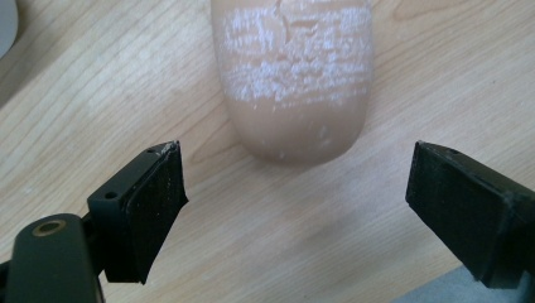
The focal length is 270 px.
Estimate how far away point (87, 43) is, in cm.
12.0
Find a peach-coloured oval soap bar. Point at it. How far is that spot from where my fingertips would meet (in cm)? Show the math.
Where the fingertips would meet: pixel (290, 169), depth ≈ 11.4 cm
Peach-coloured oval soap bar: pixel (294, 49), depth ≈ 9.1 cm
Forward = object depth - fingertip depth = 9.1 - 11.4 = -2.3 cm
Right of the fingertips ≈ -0.1 cm
Down from the fingertips ≈ -4.1 cm
Distance = √(forward² + right² + down²) = √((-2.3)² + (-0.1)² + (-4.1)²) = 4.7 cm
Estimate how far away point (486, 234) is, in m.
0.066
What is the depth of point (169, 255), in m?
0.149
